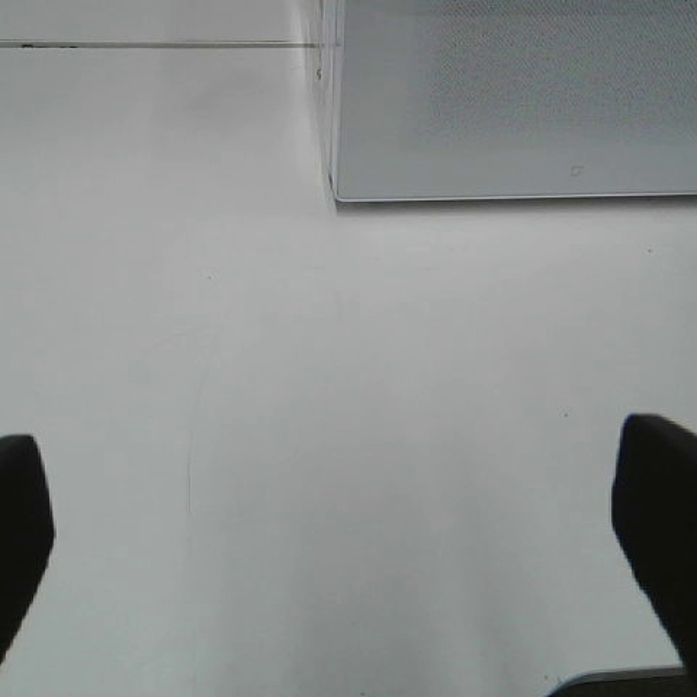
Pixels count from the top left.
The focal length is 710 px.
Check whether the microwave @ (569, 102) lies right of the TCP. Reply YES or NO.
YES
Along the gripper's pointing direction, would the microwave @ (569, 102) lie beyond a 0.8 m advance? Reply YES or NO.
NO
